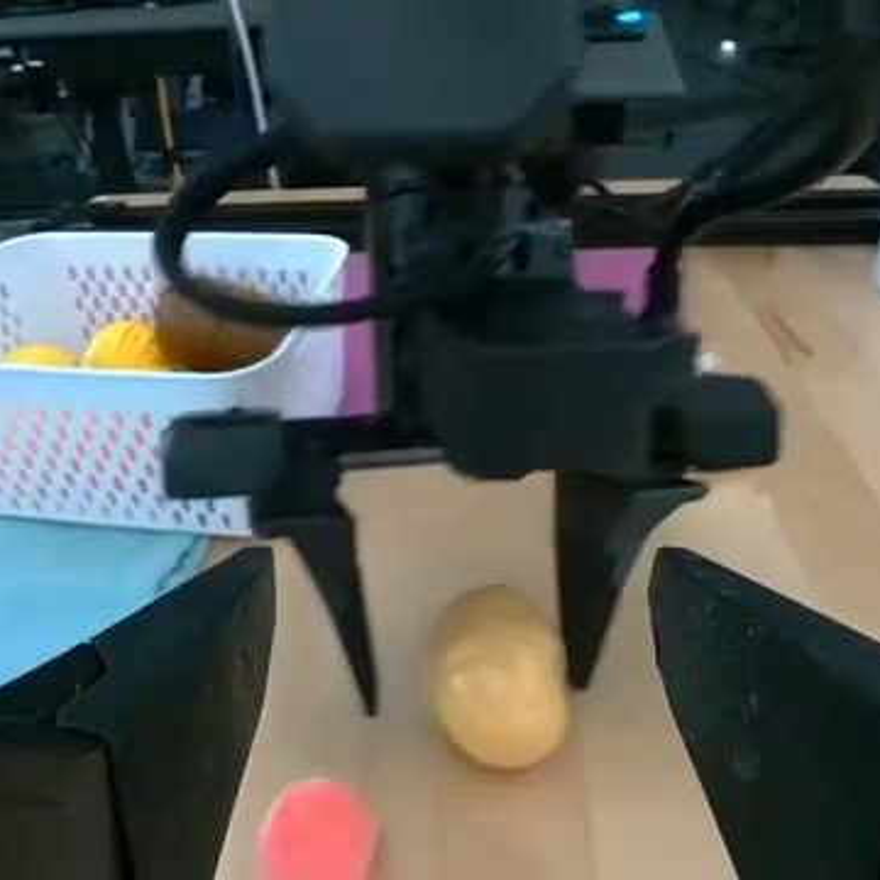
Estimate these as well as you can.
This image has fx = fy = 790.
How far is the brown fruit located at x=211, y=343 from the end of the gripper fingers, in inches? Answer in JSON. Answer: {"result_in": 11.6}
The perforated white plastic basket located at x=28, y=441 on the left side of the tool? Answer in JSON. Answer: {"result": true}
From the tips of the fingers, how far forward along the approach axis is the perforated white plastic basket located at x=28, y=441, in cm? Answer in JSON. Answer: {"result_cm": 20.1}
